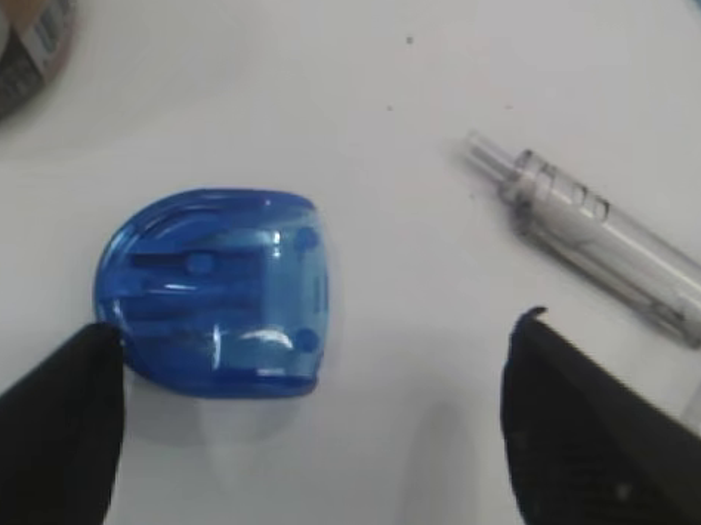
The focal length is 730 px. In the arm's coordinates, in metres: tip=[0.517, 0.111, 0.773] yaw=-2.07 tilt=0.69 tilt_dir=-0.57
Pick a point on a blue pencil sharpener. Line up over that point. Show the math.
Blue pencil sharpener: at (219, 296)
Going straight down, the gripper lands at: (312, 374)
Error right in the image ≈ -0.016 m
Error up in the image ≈ 0.013 m
Image right, in the arm's axes = (cos(yaw), sin(yaw)) = (cos(-2.07), sin(-2.07)) = (-0.479, -0.878)
Image up, in the arm's axes = (-sin(yaw), cos(yaw)) = (0.878, -0.479)
Move = error right * image right + error up * image up = -0.016 * (-0.479, -0.878) + 0.013 * (0.878, -0.479) = (0.019, 0.008) m
Goal = tip + move = (0.517, 0.111) + (0.019, 0.008) = (0.536, 0.119) m
Distance to move = sqrt(0.019^2 + 0.008^2) = 0.021 m
Lined up before the move (within 0.02 m)? 0.021 >= 0.02, so no
